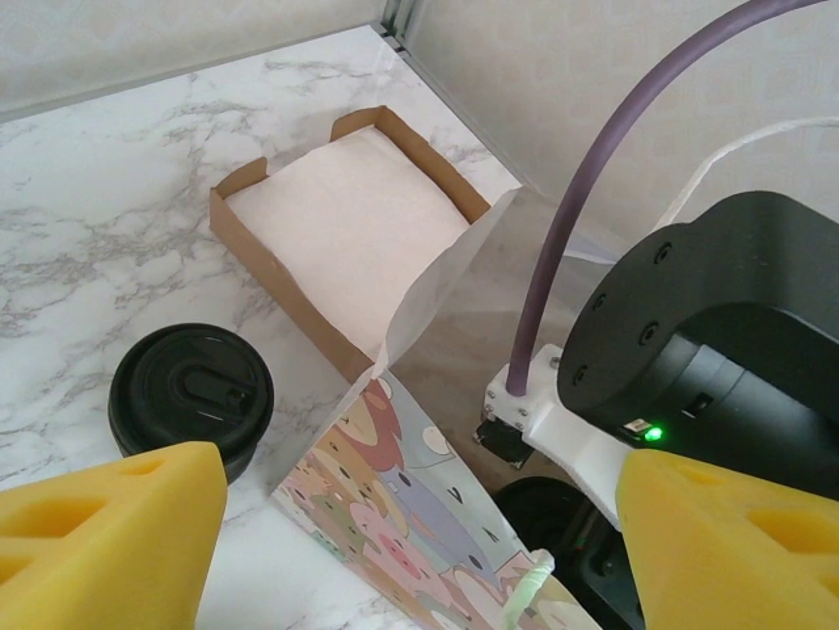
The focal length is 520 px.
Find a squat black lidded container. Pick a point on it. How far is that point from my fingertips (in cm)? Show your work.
Where the fingertips would meet: pixel (422, 473), depth ≈ 9.5 cm
Squat black lidded container: pixel (190, 394), depth ≈ 28.2 cm
Ahead = object depth − fingertip depth = 28.2 − 9.5 = 18.7 cm
Right of the fingertips ≈ -12.6 cm
Down from the fingertips ≈ 1.5 cm
Distance = √(ahead² + right² + down²) = √(18.7² + (-12.6)² + 1.5²) = 22.6 cm
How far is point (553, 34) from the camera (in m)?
0.580
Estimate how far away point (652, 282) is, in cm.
12.6
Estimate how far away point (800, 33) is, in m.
0.432
